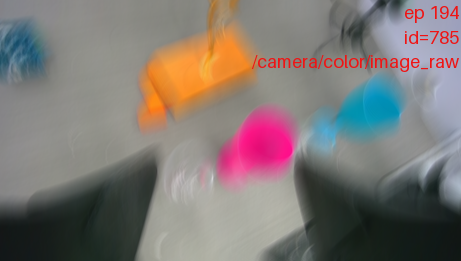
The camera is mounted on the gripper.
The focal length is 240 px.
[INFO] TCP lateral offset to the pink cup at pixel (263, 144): 60 mm right.
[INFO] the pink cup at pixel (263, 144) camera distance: 397 mm.
